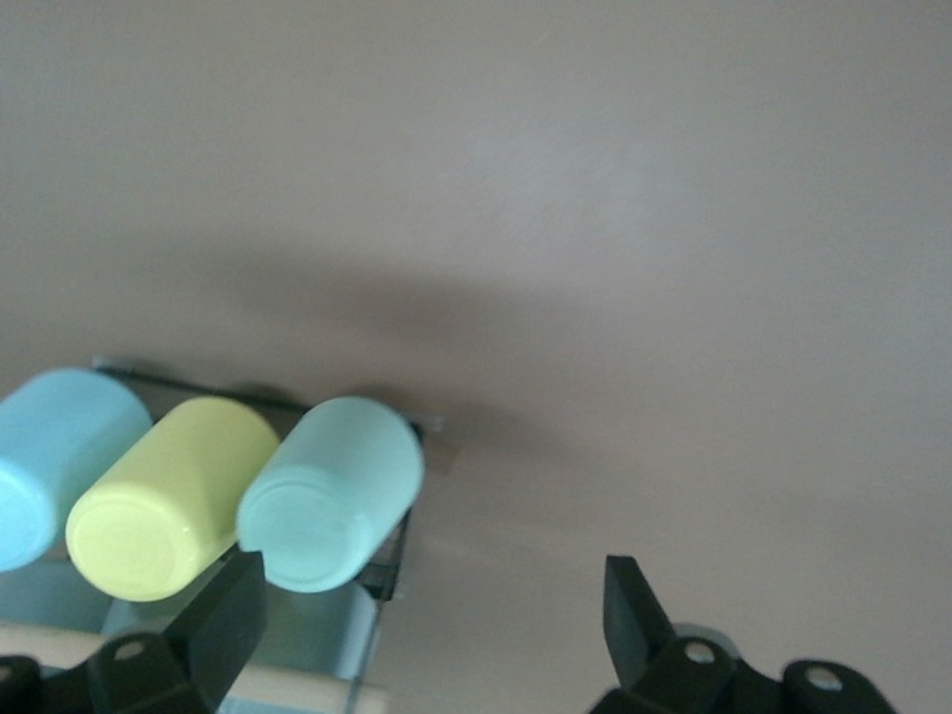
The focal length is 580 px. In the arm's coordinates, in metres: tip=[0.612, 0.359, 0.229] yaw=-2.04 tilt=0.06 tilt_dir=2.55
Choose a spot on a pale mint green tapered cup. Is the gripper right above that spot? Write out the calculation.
Pale mint green tapered cup: at (342, 479)
Going straight down, the gripper lands at: (462, 387)
Gap right in the picture ≈ -0.047 m
Gap up in the picture ≈ -0.005 m
Picture right, in the arm's axes = (cos(yaw), sin(yaw)) = (cos(-2.04), sin(-2.04)) = (-0.452, -0.892)
Picture up, in the arm's axes = (-sin(yaw), cos(yaw)) = (0.892, -0.452)
Move = gap right * picture right + gap up * picture up = -0.047 * (-0.452, -0.892) + (-0.005) * (0.892, -0.452) = (0.017, 0.044) m
New position = tip + move = (0.612, 0.359) + (0.017, 0.044) = (0.629, 0.403) m
Distance to move = sqrt(0.017^2 + 0.044^2) = 0.047 m
Lined up (within 0.02 m)? 0.047 >= 0.02, so no
